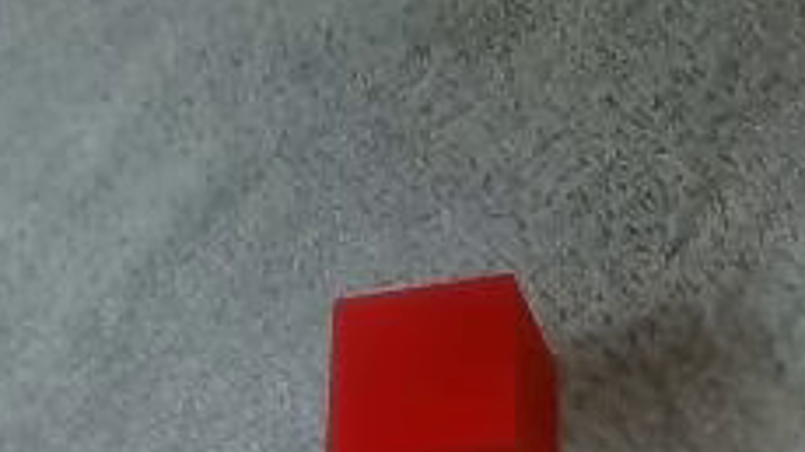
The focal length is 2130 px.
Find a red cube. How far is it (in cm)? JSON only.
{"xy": [442, 373], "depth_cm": 40.8}
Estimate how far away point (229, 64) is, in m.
0.51
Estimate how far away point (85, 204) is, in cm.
49.6
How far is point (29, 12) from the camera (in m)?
0.53
